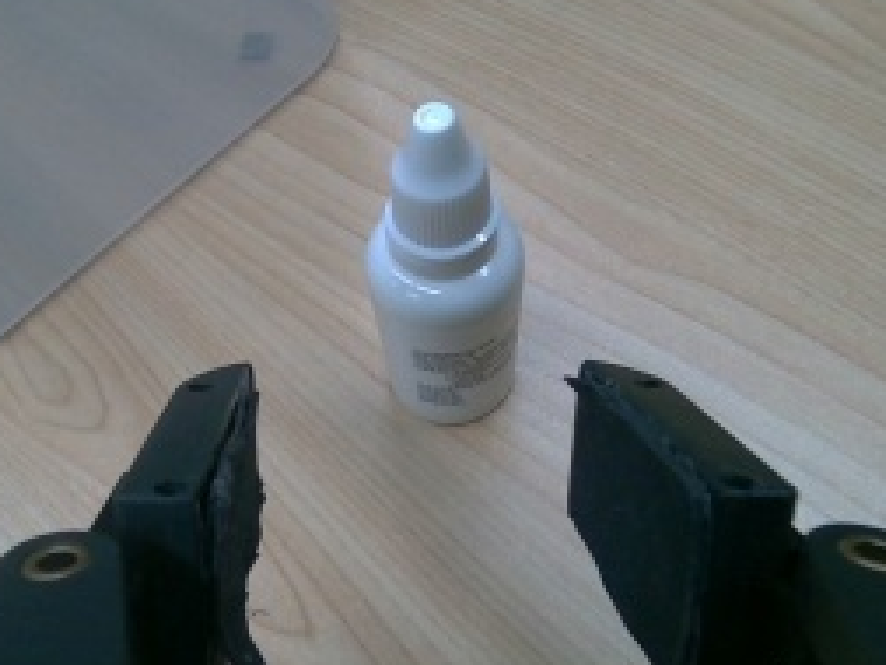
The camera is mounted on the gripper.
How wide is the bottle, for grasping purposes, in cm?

I'd put it at 2.9 cm.

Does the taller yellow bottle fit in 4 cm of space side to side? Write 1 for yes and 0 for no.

I can't spot any taller yellow bottle.

